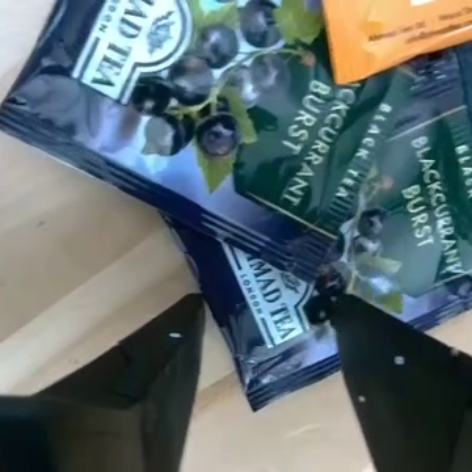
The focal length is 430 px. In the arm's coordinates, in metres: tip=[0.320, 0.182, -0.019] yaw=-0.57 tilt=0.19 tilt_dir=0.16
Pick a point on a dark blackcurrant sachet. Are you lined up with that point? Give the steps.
Dark blackcurrant sachet: pixel (346, 249)
Going straight down, the gripper lands at: (258, 313)
Gap right in the image ~ 0.014 m
Gap up in the image ~ 0.021 m
Image right, in the arm's axes = (cos(yaw), sin(yaw)) = (cos(-0.57), sin(-0.57)) = (0.842, -0.540)
Image up, in the arm's axes = (-sin(yaw), cos(yaw)) = (0.540, 0.842)
Move = gap right * image right + gap up * image up = 0.014 * (0.842, -0.540) + 0.021 * (0.540, 0.842) = (0.023, 0.010) m
Target = tip + move = (0.320, 0.182) + (0.023, 0.010) = (0.343, 0.192) m
Length of the move = sqrt(0.023**2 + 0.010**2) = 0.025 m
Lined up (within 0.02 m)? 0.025 >= 0.02, so no
